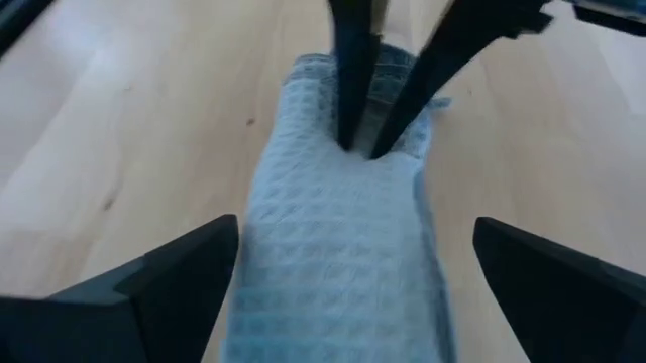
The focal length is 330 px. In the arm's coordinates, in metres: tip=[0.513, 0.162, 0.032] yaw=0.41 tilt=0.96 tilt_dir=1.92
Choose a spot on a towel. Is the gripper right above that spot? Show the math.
Towel: at (333, 252)
Where the gripper would land: (351, 247)
Gap right in the image ~ -0.007 m
Gap up in the image ~ -0.003 m
Image right, in the arm's axes = (cos(yaw), sin(yaw)) = (cos(0.41), sin(0.41)) = (0.917, 0.399)
Image up, in the arm's axes = (-sin(yaw), cos(yaw)) = (-0.399, 0.917)
Move = gap right * image right + gap up * image up = -0.007 * (0.917, 0.399) + (-0.003) * (-0.399, 0.917) = (-0.005, -0.006) m
Goal = tip + move = (0.513, 0.162) + (-0.005, -0.006) = (0.508, 0.156) m
Distance to move = sqrt((-0.005)**2 + (-0.006)**2) = 0.008 m
Lined up (within 0.02 m)? 0.008 < 0.02, so yes
